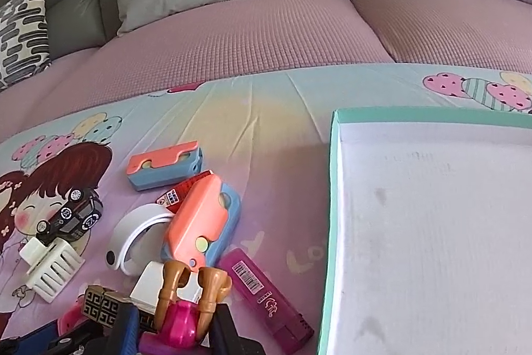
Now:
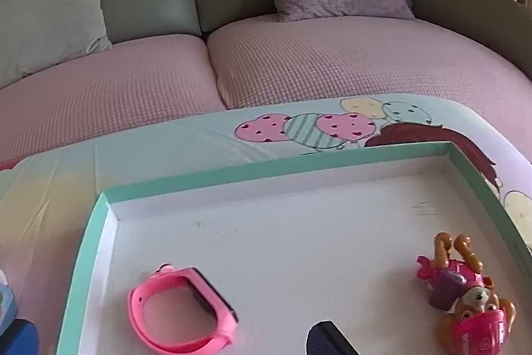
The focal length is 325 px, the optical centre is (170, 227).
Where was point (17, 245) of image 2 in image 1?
[227, 157]
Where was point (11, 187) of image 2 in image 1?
[202, 105]
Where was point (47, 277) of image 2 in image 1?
[272, 187]
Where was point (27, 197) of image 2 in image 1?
[226, 115]
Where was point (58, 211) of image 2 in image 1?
[270, 129]
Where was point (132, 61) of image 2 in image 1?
[292, 7]
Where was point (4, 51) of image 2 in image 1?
out of view
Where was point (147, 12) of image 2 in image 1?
out of view
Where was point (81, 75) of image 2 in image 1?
[241, 14]
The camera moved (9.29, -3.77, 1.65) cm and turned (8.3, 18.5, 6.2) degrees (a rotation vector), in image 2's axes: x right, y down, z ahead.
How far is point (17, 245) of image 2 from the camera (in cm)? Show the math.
In image 1: (227, 157)
Lens distortion: too large to triangulate
Depth by eye ~ 27.3 cm
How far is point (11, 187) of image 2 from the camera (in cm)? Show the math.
In image 1: (202, 105)
Lens distortion: too large to triangulate
Depth by eye ~ 34.5 cm
